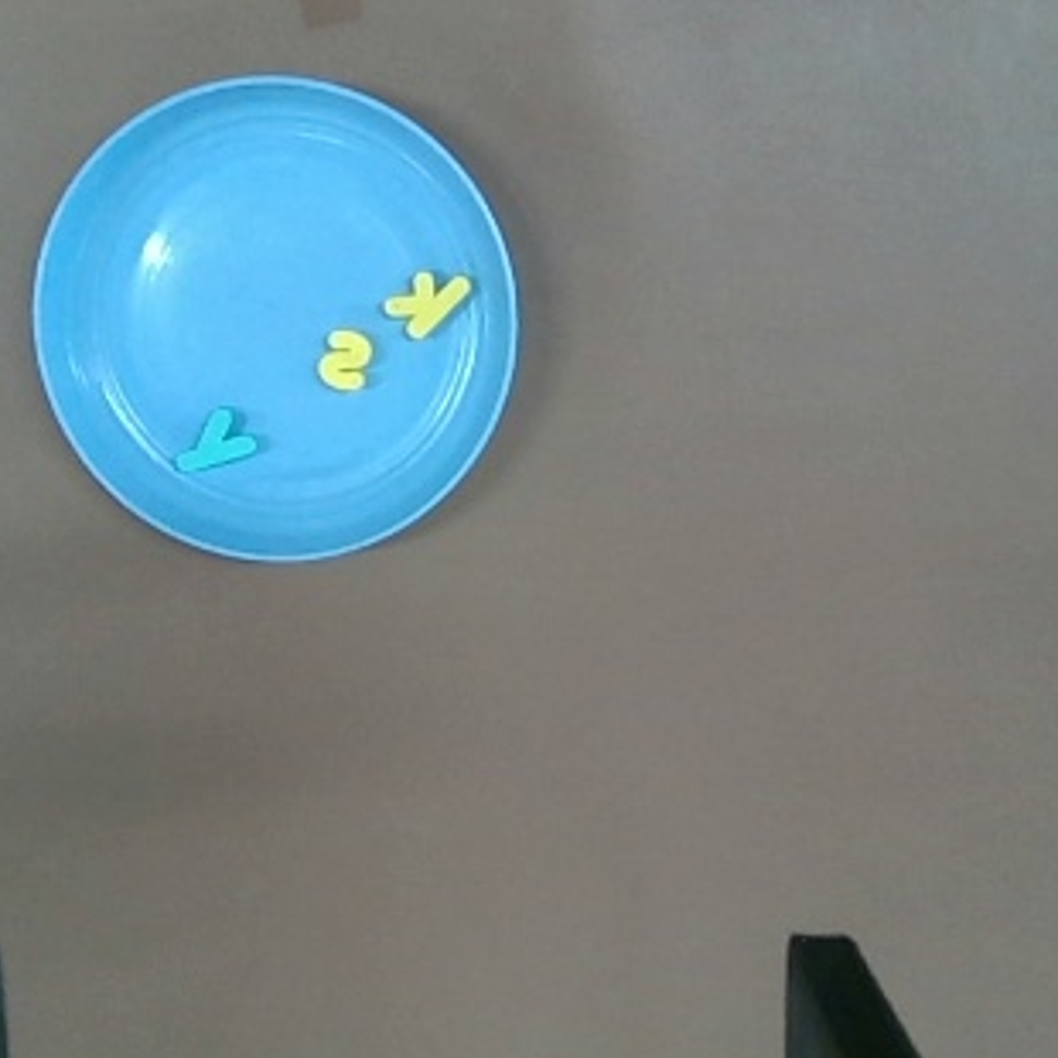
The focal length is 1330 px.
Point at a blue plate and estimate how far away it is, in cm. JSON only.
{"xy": [257, 373], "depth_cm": 56.3}
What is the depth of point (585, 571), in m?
0.583
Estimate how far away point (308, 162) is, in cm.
54.7
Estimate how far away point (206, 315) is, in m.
0.559
